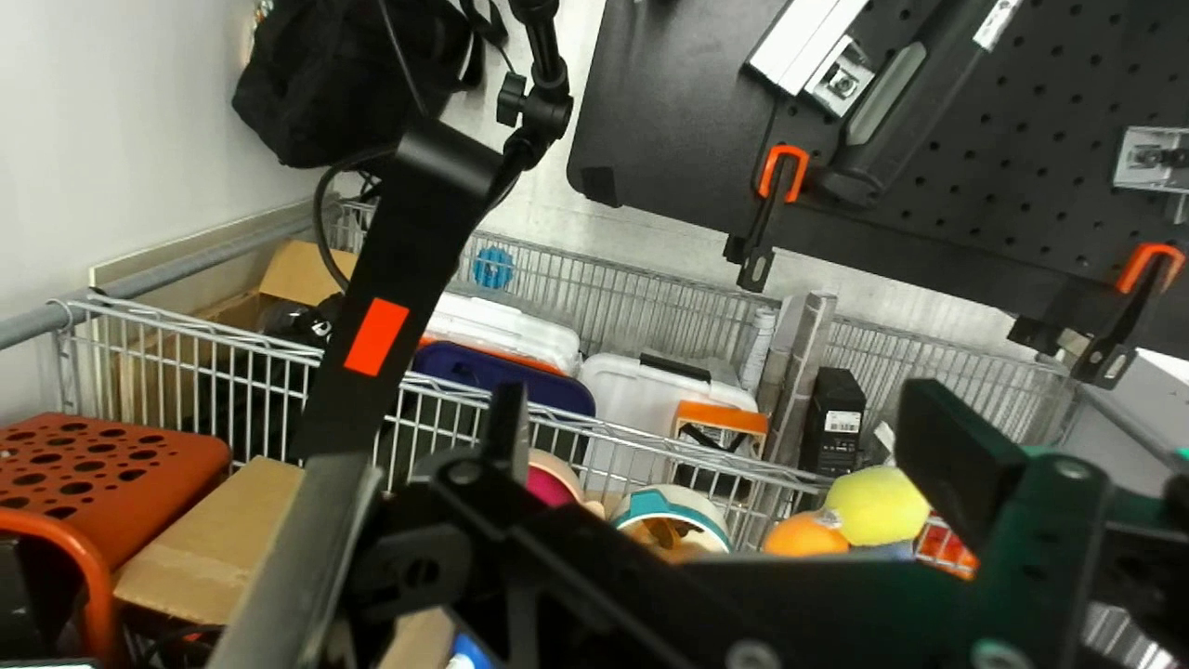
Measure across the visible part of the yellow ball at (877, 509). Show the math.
Physical size ~ 6.4 cm
Opposite edges: (869, 468), (884, 543)
Size in the image = sqrt((884 - 869)**2 + (543 - 468)**2) = 76 px
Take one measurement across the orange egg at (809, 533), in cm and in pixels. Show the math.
Physical size ~ 6.2 cm
Opposite edges: (767, 537), (837, 531)
Size in the image = sqrt((837 - 767)**2 + (537 - 531)**2) = 70 px
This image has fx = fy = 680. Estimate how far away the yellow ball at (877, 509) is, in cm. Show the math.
Depth = focal length * physical size / size in the image = 680 * 6.4 / 76 = 57.3 cm
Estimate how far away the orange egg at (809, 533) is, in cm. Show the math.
Depth = focal length * physical size / size in the image = 680 * 6.2 / 70 = 60.2 cm
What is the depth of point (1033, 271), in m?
0.517
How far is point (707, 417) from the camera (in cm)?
106.8
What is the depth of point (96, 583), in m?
0.545
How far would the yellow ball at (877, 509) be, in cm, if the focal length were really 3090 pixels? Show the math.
Depth = focal length * physical size / size in the image = 3090 * 6.4 / 76 = 260.2 cm
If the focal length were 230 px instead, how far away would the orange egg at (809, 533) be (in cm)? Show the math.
Depth = focal length * physical size / size in the image = 230 * 6.2 / 70 = 20.4 cm
